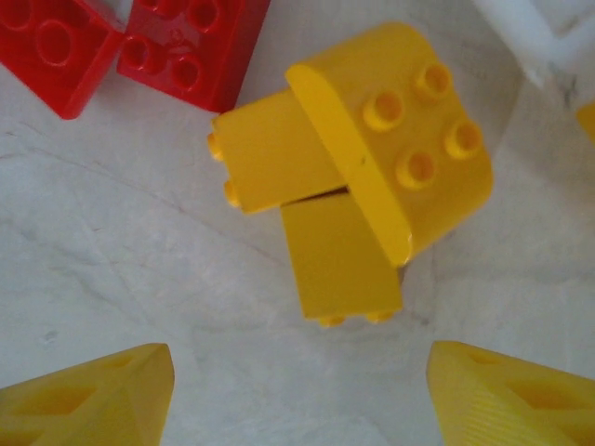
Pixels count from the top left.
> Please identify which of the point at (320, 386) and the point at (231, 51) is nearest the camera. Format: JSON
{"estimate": "point at (231, 51)"}
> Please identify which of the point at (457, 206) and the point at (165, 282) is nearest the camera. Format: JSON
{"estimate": "point at (457, 206)"}
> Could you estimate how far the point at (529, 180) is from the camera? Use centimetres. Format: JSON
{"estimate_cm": 11.0}
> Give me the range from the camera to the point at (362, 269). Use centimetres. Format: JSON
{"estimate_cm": 11.0}
